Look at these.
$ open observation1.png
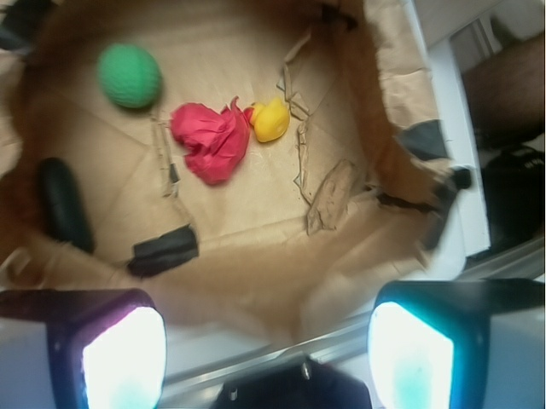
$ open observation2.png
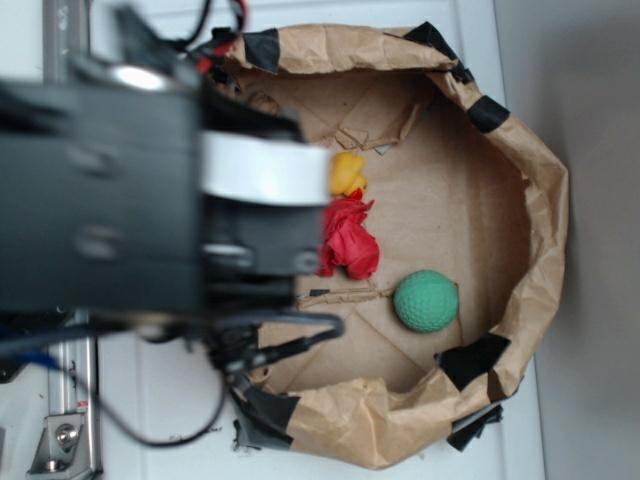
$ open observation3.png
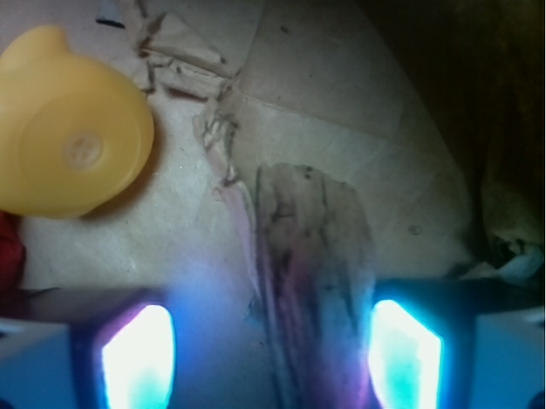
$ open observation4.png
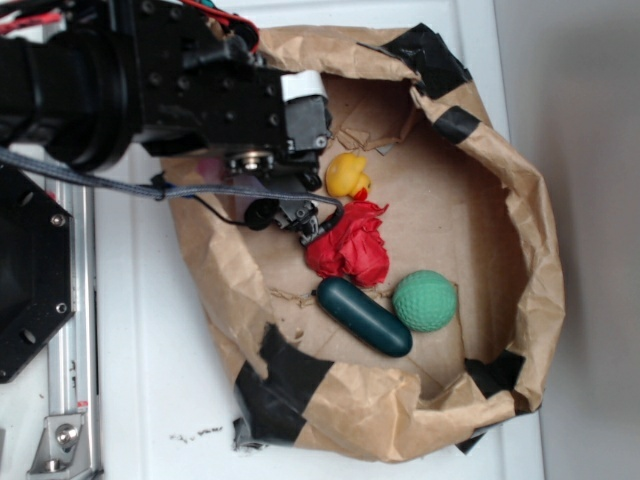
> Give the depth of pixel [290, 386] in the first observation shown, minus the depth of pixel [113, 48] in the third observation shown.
0.102 m
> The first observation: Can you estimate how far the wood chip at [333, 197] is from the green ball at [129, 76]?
Approximately 0.176 m
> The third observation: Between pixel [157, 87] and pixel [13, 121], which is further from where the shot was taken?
Pixel [157, 87]
